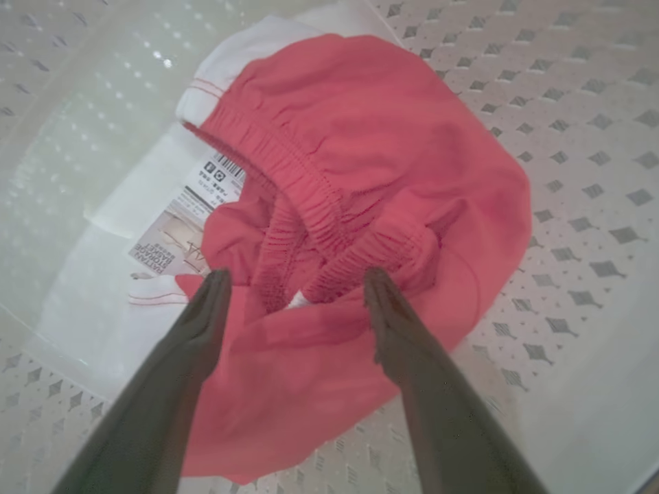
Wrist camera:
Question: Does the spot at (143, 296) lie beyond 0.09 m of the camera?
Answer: yes

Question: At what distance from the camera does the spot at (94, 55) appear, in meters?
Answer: about 0.126 m

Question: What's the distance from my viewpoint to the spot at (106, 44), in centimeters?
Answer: about 12.6 cm

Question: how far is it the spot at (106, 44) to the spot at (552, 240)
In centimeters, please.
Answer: about 19.8 cm

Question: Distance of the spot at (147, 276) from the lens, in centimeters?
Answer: about 18.4 cm

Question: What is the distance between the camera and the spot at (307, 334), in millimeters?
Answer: about 127 mm

